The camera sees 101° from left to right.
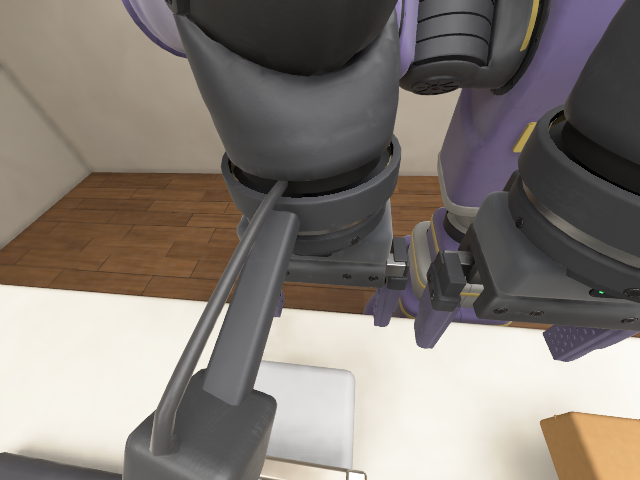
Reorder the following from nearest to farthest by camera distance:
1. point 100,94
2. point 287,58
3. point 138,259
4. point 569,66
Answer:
1. point 287,58
2. point 569,66
3. point 138,259
4. point 100,94

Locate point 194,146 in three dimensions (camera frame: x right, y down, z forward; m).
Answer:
(-0.876, -0.652, 1.848)

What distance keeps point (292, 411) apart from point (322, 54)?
0.898 ft

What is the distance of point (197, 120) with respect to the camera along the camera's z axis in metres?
1.699

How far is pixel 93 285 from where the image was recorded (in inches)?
54.57

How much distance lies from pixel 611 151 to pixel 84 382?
1.712 feet

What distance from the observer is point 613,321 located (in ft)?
0.330

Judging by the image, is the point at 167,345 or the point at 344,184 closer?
the point at 344,184

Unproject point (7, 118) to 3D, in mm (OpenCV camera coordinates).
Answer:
(-1916, -745, 1624)

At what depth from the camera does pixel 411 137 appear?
160.7 cm

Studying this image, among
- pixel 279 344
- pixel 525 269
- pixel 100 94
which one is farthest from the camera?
pixel 100 94

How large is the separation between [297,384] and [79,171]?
2660 mm

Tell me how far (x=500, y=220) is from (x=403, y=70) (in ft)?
0.779

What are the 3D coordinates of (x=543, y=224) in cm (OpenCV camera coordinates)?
(6.9, -0.5, 8.1)

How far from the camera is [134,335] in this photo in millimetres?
390

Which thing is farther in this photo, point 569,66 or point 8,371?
point 8,371

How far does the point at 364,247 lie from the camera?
0.371ft

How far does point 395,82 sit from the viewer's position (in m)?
0.082

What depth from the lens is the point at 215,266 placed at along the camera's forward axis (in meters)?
1.409

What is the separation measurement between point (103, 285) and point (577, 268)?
1790mm

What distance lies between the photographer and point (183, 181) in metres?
1.965

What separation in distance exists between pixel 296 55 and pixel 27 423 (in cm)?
51.4
